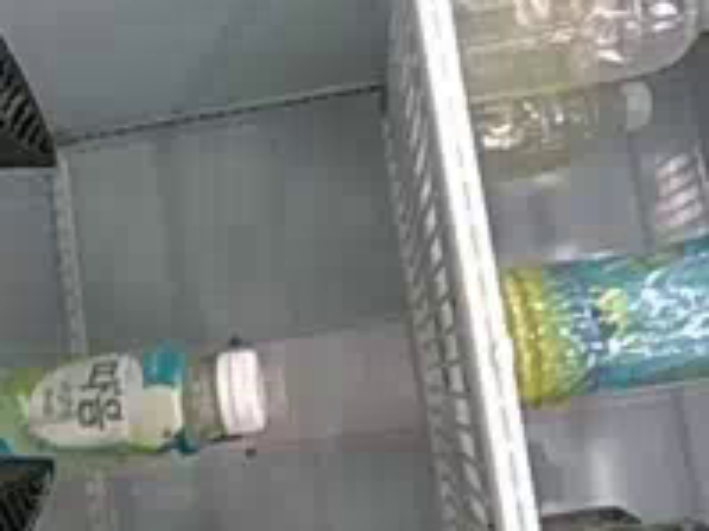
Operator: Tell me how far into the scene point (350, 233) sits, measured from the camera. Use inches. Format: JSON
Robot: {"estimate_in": 25.9}
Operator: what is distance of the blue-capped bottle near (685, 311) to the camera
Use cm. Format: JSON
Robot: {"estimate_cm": 33.7}
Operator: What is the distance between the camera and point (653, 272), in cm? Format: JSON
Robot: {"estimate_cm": 34.6}
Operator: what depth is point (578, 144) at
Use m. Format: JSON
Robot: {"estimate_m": 0.495}
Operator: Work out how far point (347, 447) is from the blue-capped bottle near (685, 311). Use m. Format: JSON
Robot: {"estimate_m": 0.351}
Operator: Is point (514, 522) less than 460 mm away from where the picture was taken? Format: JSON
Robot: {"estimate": true}
